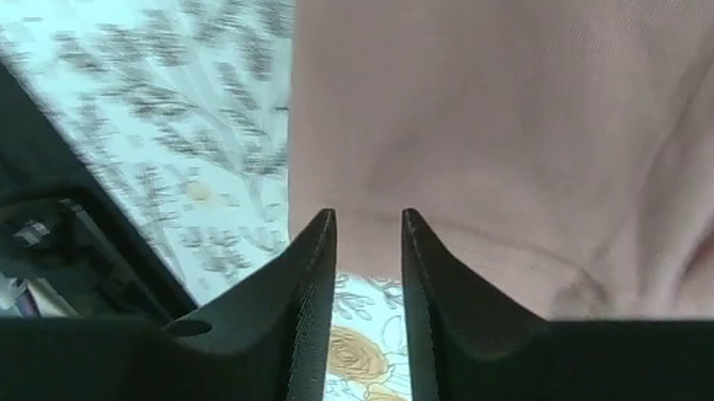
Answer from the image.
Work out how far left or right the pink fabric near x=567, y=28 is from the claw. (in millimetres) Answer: I'd say 45 millimetres to the right.
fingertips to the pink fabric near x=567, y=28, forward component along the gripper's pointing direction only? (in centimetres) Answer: 2.2 centimetres forward.
